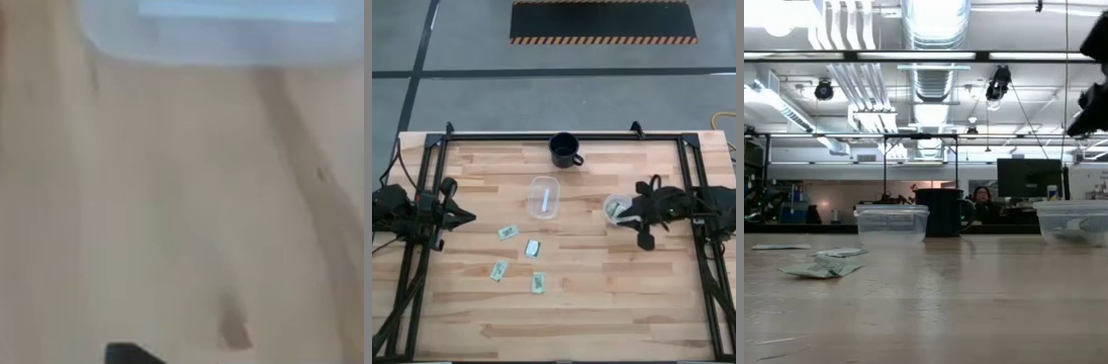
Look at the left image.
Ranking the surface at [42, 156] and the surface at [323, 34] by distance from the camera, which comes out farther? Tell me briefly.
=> I think the surface at [323, 34].
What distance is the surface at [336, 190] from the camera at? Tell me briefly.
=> About 12.2 inches from the camera.
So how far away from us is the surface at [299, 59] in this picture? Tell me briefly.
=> Depth: 13.7 inches.
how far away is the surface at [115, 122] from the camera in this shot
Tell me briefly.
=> It's about 12.2 inches away.
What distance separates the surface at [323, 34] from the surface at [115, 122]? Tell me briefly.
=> 4.0 inches or so.
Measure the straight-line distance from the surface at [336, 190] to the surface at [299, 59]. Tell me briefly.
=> About 2.6 inches apart.
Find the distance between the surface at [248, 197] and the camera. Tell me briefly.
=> I'd say 11.8 inches.
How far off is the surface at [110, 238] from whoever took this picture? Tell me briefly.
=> The camera is 10.9 inches from the surface at [110, 238].
